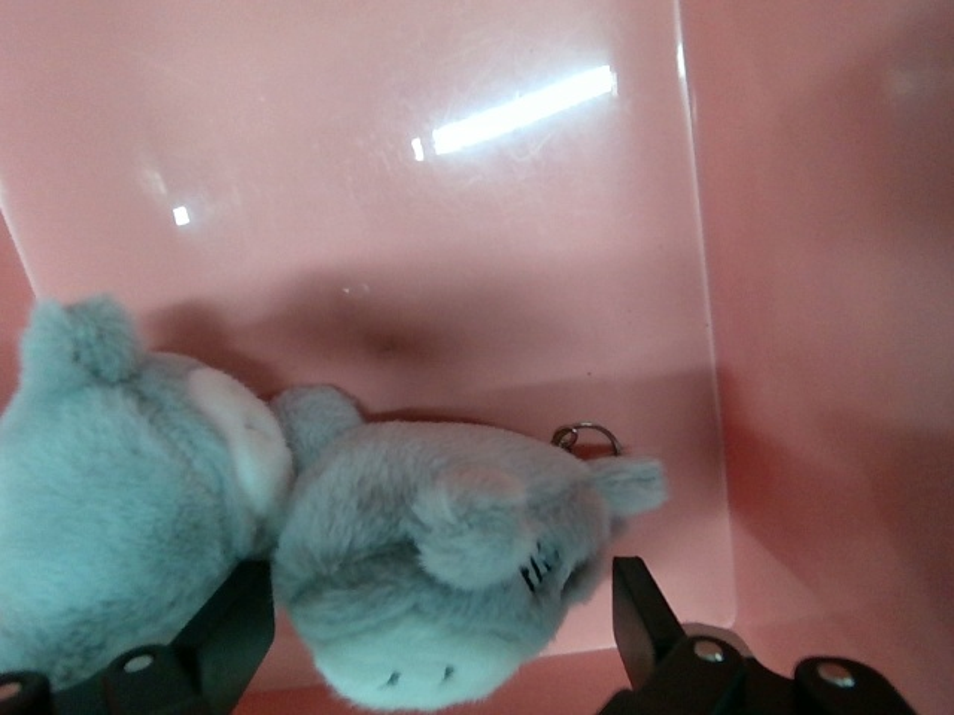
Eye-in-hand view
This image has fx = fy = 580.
Measure the gap from the fingertips to the pale plush toy at pixel (438, 550).
Approx. 4.2 cm
